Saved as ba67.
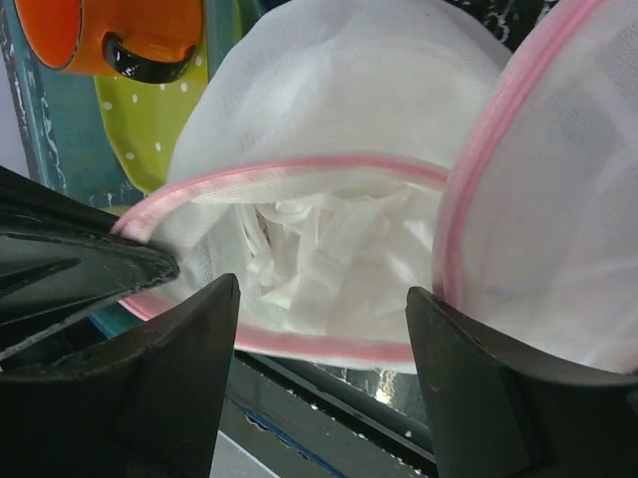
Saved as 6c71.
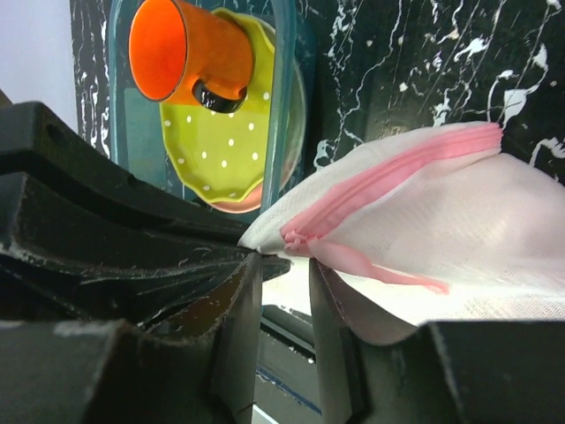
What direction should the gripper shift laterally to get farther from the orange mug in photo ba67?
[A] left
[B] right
B
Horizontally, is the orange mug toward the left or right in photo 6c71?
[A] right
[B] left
B
